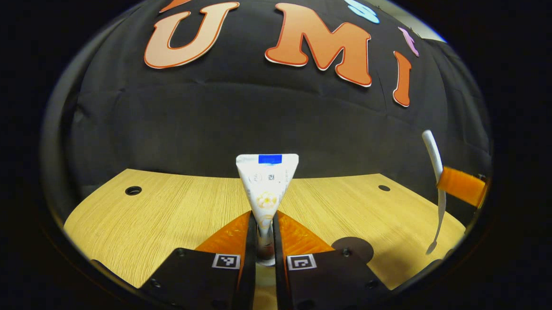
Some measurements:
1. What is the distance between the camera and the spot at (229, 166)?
The spot at (229, 166) sits about 449 mm away.
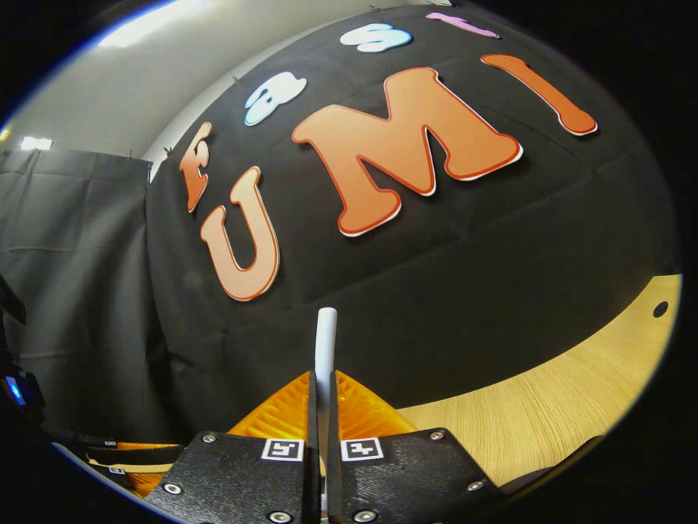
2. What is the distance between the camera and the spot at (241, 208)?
The spot at (241, 208) sits about 579 mm away.
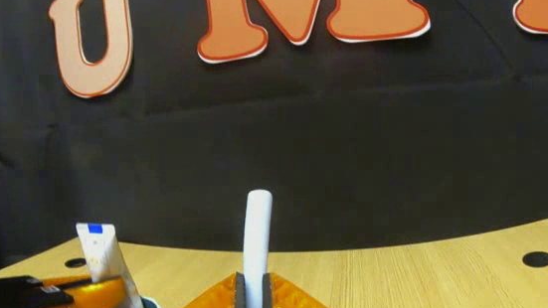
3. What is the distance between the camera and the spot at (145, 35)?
The spot at (145, 35) sits about 535 mm away.
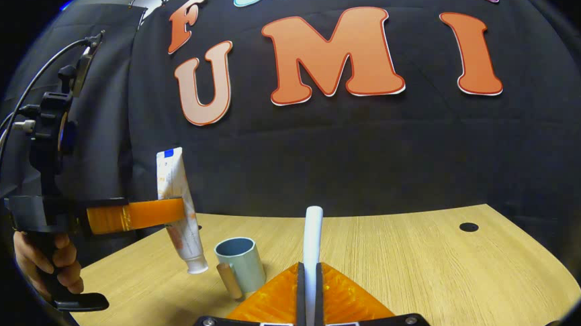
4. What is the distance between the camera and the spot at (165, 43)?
The spot at (165, 43) sits about 729 mm away.
